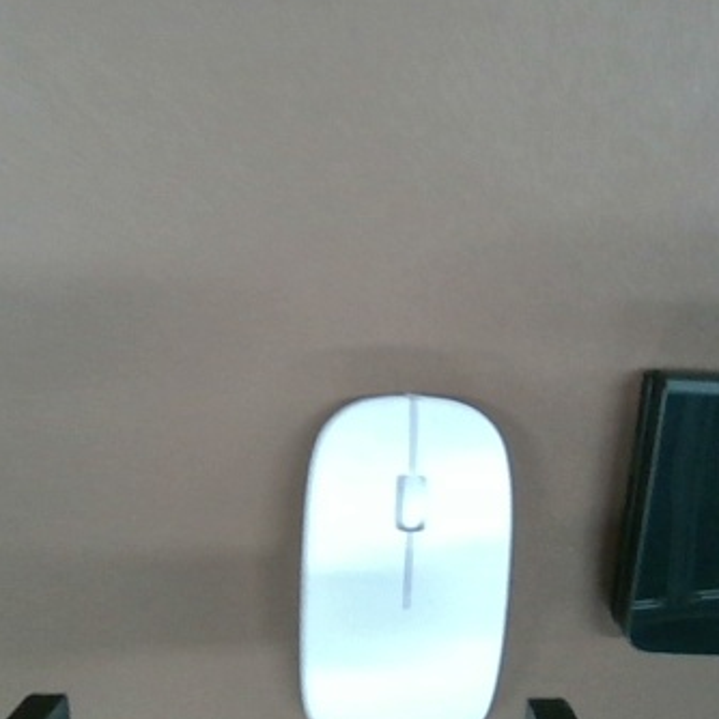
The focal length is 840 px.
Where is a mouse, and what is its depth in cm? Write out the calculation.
Pixel: (407, 494)
Opposite edges: (301, 567), (508, 573)
Span in pixels = √((508 - 301)² + (573 - 567)²) = 207 px
True span ≈ 5.7 cm
Distance = focal length · true span / span in pixels = 840 · 5.7 / 207 = 23.1 cm
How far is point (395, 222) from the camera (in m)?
0.23
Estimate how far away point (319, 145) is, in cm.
22.3
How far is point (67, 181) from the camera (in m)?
0.23
